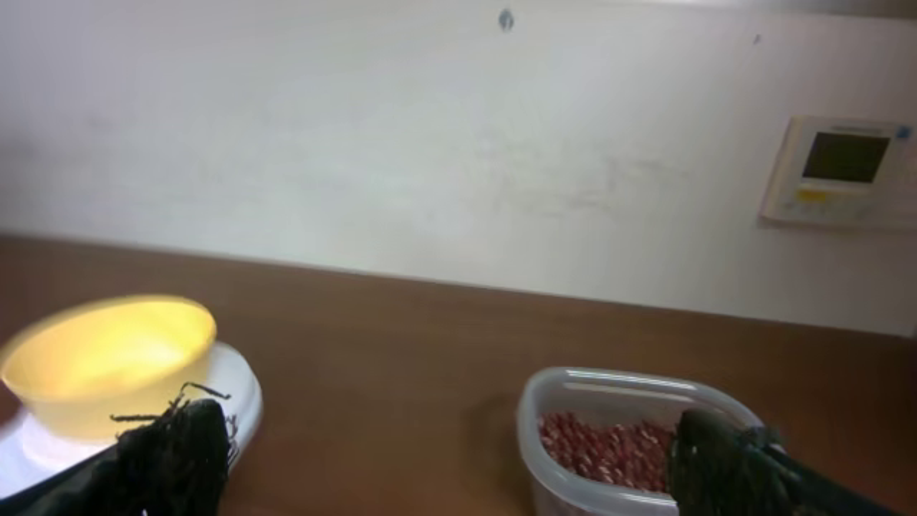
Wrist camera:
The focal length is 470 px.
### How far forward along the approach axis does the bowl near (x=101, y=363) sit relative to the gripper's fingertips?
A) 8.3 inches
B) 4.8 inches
A

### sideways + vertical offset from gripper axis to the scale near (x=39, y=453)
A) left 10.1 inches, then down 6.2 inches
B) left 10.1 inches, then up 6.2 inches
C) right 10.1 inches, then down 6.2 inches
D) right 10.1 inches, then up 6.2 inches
A

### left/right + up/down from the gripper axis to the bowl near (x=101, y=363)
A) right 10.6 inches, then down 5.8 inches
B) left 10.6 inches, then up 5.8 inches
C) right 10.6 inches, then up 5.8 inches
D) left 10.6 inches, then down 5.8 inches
D

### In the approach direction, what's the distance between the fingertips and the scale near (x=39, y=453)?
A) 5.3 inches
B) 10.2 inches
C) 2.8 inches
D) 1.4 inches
A

